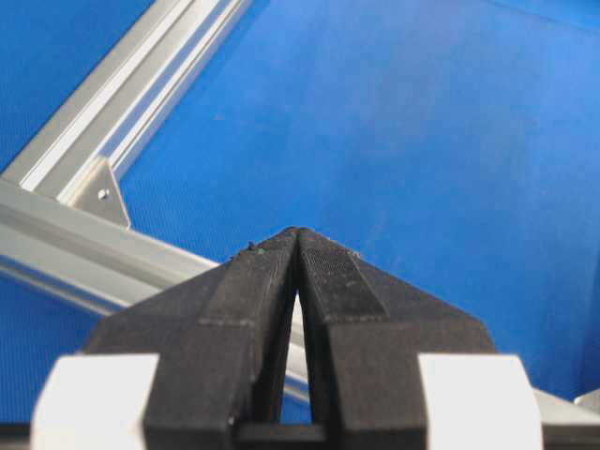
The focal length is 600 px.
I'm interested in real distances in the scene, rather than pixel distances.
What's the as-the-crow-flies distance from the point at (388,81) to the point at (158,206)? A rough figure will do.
0.14 meters.
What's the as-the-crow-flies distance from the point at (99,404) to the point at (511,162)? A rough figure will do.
0.26 meters.
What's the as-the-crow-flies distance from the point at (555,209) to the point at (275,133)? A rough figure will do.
0.13 meters.
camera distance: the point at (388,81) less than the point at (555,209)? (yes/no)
No.
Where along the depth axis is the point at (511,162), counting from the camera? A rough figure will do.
0.28 meters.
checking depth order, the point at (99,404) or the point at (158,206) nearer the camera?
The point at (99,404).
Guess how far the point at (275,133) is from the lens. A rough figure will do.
0.29 meters.
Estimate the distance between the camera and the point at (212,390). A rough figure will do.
0.06 meters.
